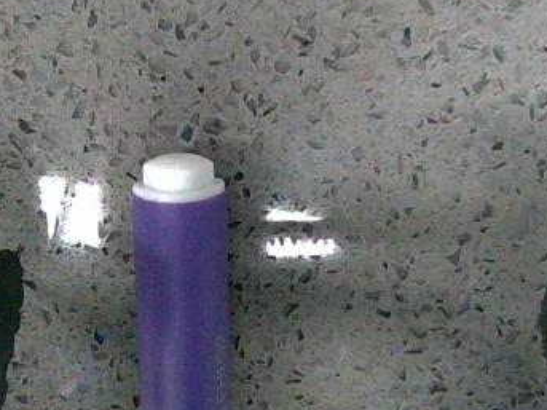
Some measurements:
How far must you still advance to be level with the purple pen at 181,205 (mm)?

5 mm

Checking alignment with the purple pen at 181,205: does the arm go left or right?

left

